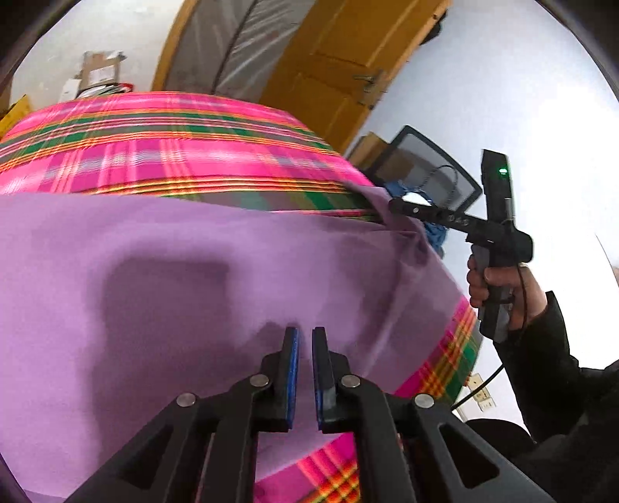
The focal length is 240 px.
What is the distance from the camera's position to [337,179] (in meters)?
0.36

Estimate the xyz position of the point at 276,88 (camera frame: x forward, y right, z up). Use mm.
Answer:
(1178, -194, 1168)

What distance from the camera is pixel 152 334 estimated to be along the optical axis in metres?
0.11

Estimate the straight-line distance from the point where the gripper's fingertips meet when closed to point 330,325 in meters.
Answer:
0.04

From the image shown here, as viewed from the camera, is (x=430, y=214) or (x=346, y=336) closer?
(x=346, y=336)

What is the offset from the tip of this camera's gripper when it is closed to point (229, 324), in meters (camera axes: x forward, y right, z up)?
(0.001, -0.045, 0.003)

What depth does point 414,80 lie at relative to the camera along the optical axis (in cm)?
78.6

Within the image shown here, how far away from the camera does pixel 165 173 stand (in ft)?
0.63

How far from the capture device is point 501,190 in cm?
18.2

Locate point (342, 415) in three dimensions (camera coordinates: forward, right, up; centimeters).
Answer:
(6.5, 1.1, -4.6)

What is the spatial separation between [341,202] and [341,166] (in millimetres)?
146

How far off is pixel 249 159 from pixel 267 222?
14.1cm

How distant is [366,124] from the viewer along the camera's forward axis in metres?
1.04

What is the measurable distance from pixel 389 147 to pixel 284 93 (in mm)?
780

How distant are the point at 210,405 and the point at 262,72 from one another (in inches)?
70.78

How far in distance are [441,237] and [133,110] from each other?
880 mm

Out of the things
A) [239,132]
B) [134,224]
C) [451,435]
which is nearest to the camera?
[451,435]

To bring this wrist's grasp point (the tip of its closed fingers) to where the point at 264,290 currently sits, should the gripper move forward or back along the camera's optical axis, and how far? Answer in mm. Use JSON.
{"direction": "forward", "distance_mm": 28}

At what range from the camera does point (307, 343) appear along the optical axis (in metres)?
0.15

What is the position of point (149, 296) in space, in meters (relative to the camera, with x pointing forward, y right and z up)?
(0.116, -0.092, -0.015)

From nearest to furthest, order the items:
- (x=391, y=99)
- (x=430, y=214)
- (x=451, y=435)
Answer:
(x=451, y=435) < (x=430, y=214) < (x=391, y=99)

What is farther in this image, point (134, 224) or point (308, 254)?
point (308, 254)

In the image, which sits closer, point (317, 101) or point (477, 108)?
point (477, 108)

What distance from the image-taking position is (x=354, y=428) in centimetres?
6.3

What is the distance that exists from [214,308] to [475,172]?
1.06m

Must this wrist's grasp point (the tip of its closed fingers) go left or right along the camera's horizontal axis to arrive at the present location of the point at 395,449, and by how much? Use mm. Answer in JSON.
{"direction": "right", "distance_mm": 22}

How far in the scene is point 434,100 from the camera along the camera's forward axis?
0.76 meters
